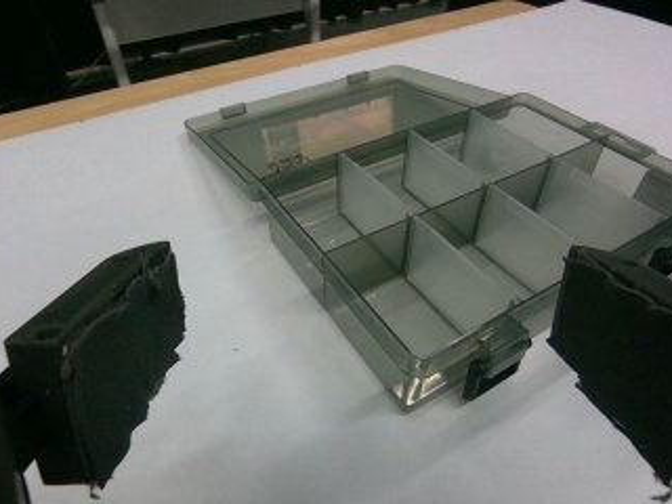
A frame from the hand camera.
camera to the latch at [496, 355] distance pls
17.4 cm
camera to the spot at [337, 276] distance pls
19.0 cm
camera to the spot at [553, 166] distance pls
25.1 cm
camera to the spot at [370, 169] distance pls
27.5 cm
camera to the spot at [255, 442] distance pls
18.0 cm
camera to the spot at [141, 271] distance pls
8.0 cm
